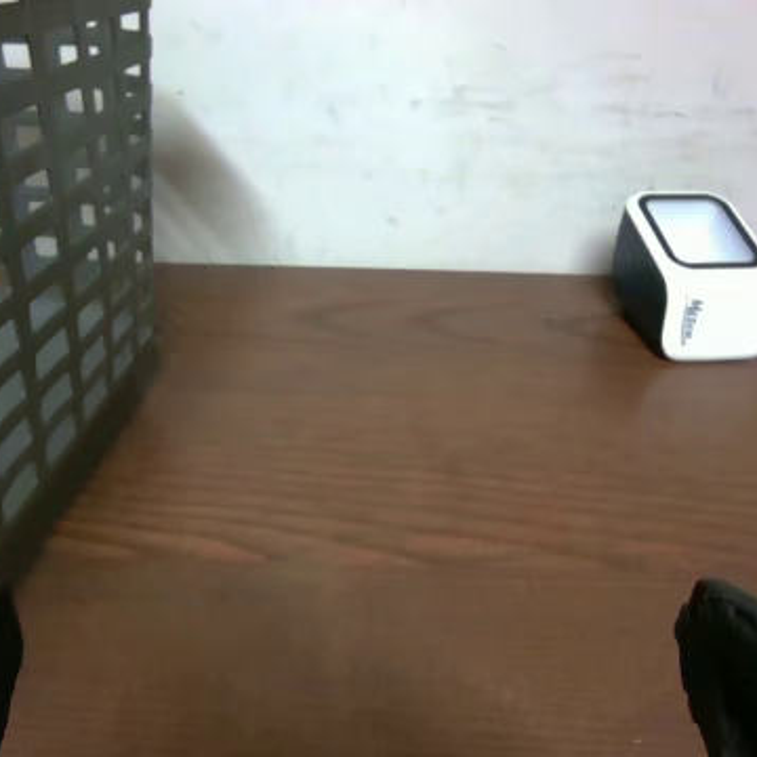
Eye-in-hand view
In the left-right direction, how far is the white rounded scanner from the fingers? [cm] No need to be exact.
Answer: right by 24 centimeters
Robot, how far forward along the gripper's pointing direction is the white rounded scanner from your fingertips? [cm] No need to be exact.
Answer: about 37 centimeters
